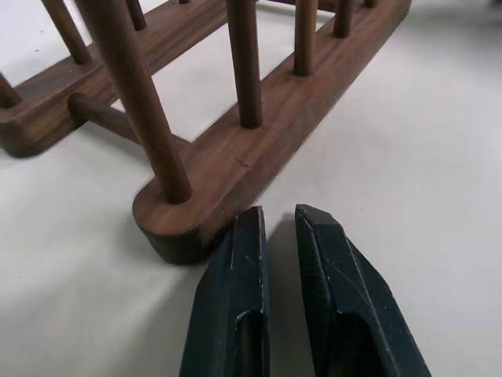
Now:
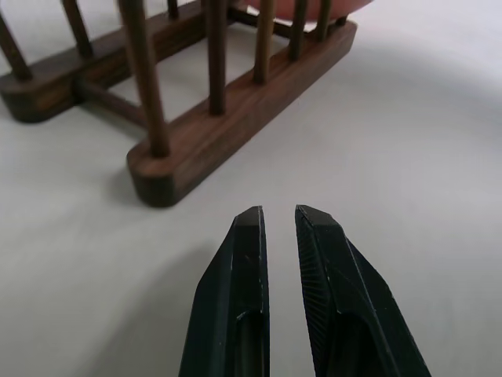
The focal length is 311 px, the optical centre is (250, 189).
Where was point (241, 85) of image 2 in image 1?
[279, 79]
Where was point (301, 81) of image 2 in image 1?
[355, 63]
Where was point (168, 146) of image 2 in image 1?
[186, 185]
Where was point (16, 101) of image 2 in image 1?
[4, 133]
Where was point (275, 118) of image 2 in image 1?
[326, 117]
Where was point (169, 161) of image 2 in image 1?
[190, 206]
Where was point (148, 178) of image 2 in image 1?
[164, 236]
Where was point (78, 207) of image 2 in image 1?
[81, 273]
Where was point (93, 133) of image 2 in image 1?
[99, 163]
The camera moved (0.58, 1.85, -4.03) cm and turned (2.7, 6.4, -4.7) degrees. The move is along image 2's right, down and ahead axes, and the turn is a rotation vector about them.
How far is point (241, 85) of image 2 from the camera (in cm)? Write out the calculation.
In image 1: (279, 79)
Lens distortion: small
Corrected for the turn = (279, 79) rotated by (-2.7, -6.4, 4.7) degrees = (252, 97)
Parallax in y = 97 - 85 = 12 px
Pixels from centre = 97 - 189 = -92 px
Depth = (focal length * move down - pixels from centre * move ahead) / parallax = (311 * 1.85 - (-92) * (-4.03)) / 12 = (575.35 - 370.76) / 12 = 204.59 / 12 = 17.0 cm
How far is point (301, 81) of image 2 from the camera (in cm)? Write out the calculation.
In image 1: (355, 63)
Lens distortion: small
Corrected for the turn = (355, 63) rotated by (-2.7, -6.4, 4.7) degrees = (325, 91)
Parallax in x = 325 - 301 = 24 px
Pixels from centre = 325 - 250 = 75 px
Depth = (focal length * move right - pixels from centre * move ahead) / parallax = (311 * 0.58 - 75 * (-4.03)) / 24 = (180.38 - (-302.25)) / 24 = 482.63 / 24 = 20.1 cm
